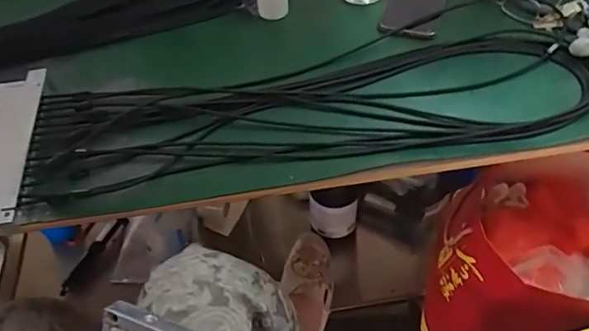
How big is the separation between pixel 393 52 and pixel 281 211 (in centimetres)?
47.0

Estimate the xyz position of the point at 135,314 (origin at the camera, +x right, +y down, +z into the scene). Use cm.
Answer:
(-11.7, 11.0, 38.1)

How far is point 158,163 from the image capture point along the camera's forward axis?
549 millimetres

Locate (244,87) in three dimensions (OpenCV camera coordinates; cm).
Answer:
(-5.9, -9.2, 60.9)

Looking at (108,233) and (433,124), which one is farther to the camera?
(108,233)

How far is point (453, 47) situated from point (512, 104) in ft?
0.381

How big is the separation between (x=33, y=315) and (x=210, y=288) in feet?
1.037

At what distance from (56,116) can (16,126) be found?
48mm

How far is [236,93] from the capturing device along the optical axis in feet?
1.984

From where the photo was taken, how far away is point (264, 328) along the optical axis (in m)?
0.518

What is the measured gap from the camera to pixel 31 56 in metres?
0.638

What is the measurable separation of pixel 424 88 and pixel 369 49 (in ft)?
0.298

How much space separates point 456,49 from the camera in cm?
63.9

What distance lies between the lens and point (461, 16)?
66.6 centimetres

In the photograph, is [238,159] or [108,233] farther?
[108,233]

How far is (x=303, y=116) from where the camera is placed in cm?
58.8

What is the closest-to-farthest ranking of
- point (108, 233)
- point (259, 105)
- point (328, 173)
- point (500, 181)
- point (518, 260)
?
point (328, 173) < point (259, 105) < point (518, 260) < point (500, 181) < point (108, 233)

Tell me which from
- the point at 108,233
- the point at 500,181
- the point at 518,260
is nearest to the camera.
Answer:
the point at 518,260

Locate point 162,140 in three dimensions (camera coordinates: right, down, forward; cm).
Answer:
(-14.3, -2.7, 56.1)

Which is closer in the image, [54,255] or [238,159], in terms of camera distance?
[238,159]

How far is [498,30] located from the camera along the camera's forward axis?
646 millimetres

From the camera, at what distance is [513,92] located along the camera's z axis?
0.584 m

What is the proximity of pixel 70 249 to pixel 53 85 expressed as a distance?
48.2cm
